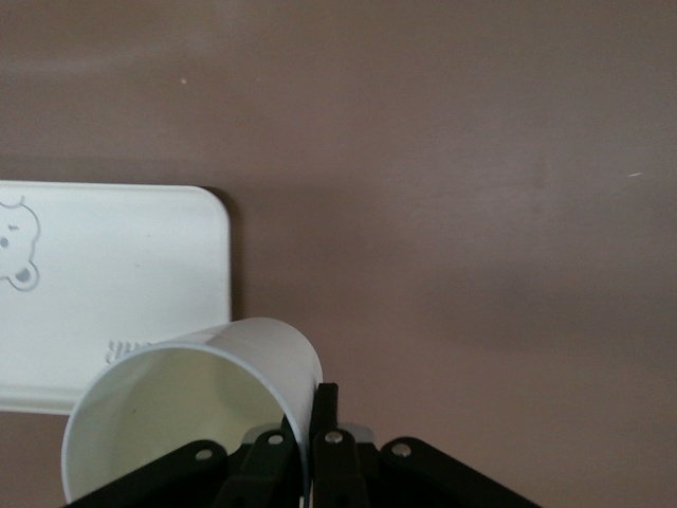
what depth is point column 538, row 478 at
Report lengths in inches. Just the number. 14.6
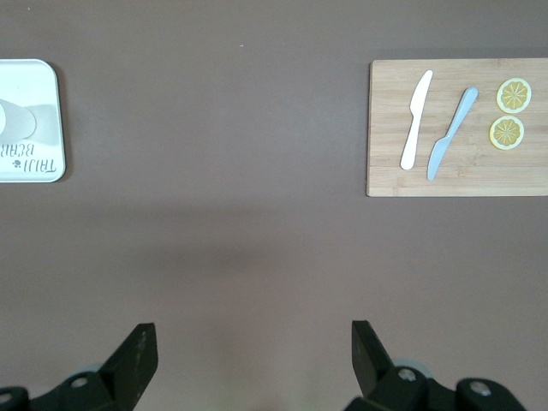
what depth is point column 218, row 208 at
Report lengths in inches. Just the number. 24.5
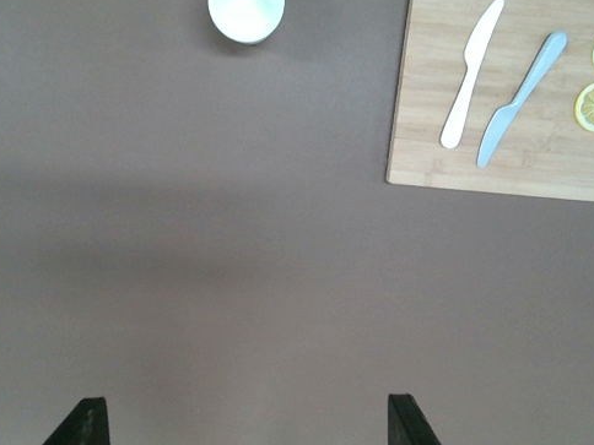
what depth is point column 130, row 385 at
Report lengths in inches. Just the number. 24.9
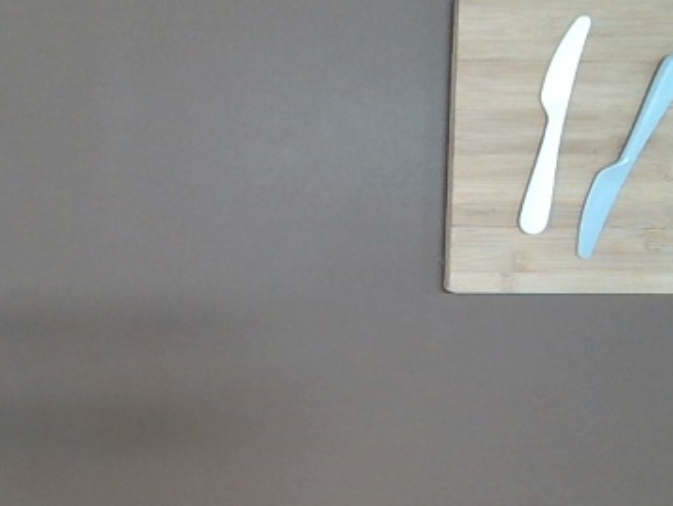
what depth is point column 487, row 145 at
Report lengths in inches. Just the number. 24.1
